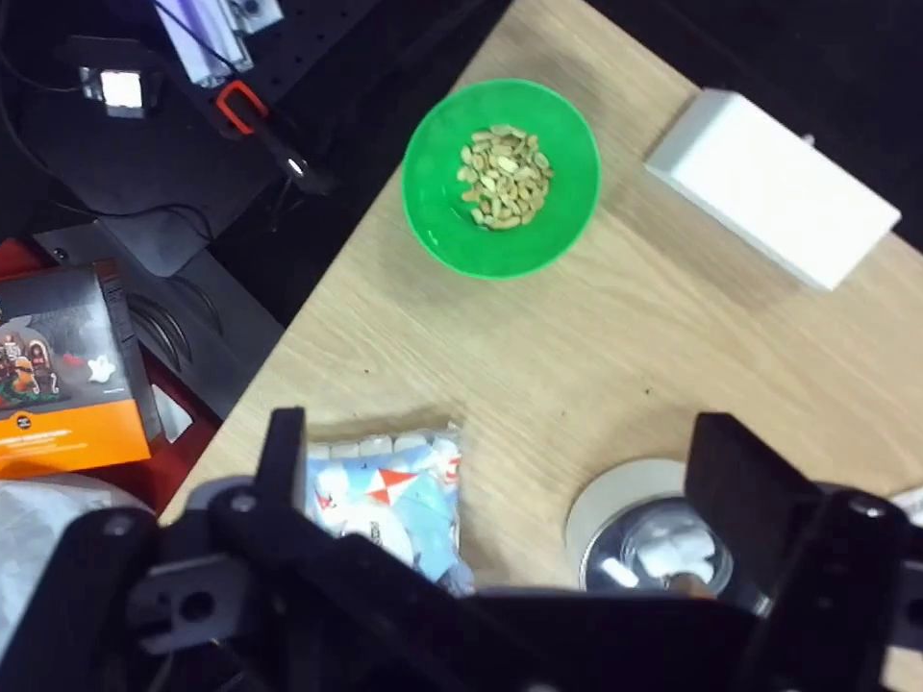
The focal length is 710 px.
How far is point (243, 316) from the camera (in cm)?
126.3
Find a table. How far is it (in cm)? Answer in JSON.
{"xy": [621, 365], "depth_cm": 66.5}
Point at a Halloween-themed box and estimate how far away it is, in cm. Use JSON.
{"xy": [8, 378], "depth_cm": 86.6}
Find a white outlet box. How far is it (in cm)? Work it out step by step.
Position in the image: (775, 188)
Opposite edges: (678, 119), (866, 254)
Size in pixels = sqrt((866 - 678)^2 + (254 - 119)^2) = 231 px
Real size: about 18.4 cm
Distance from the camera = focal length * real size / size in pixels = 710 * 18.4 / 231 = 56.6 cm
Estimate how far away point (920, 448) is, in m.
0.674
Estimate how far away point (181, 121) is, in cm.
60.5
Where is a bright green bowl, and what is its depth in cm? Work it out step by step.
Position in the image: (568, 216)
Opposite edges: (501, 79), (501, 280)
Size in pixels = 280 - 79 = 201 px
Real size: about 15.9 cm
Distance from the camera = focal length * real size / size in pixels = 710 * 15.9 / 201 = 56.2 cm
